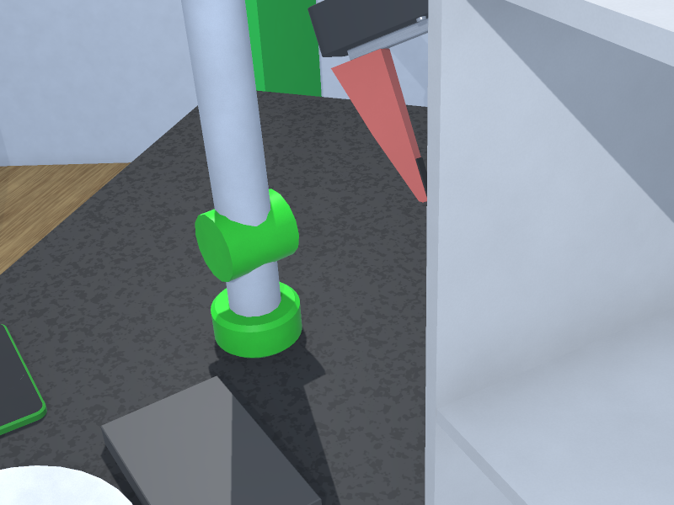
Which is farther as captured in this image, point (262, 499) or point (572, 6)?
point (262, 499)

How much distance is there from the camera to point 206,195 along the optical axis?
1015 millimetres

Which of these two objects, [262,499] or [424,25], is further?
[262,499]

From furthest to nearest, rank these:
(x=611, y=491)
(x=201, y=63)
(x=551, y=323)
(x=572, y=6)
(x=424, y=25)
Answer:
(x=201, y=63)
(x=424, y=25)
(x=551, y=323)
(x=611, y=491)
(x=572, y=6)

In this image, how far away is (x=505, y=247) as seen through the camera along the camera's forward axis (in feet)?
1.222

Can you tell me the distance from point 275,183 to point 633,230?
0.660 m

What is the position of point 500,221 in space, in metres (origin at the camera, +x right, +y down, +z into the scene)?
(0.066, -0.013, 0.364)

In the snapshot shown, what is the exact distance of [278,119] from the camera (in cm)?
118.1

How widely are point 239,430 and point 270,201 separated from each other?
186 millimetres

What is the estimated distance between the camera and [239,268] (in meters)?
0.713

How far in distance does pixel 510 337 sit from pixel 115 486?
0.368 meters

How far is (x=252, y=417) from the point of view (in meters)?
0.705

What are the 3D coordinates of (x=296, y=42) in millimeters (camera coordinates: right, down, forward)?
(-120, -630, 2686)

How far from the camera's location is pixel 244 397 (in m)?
0.724

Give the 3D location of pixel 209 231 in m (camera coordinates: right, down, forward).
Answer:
(-0.102, -0.017, 0.719)

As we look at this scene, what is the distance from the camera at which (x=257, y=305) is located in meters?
0.751

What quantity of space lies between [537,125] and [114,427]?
44.5 cm

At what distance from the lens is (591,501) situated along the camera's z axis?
35.2 centimetres

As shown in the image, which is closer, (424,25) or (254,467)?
(424,25)

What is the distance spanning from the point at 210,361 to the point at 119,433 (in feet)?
0.393

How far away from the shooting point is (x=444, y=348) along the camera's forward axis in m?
0.384

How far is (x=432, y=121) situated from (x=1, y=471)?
46.4cm

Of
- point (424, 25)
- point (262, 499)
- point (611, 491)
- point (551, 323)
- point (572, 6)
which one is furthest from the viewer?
point (262, 499)
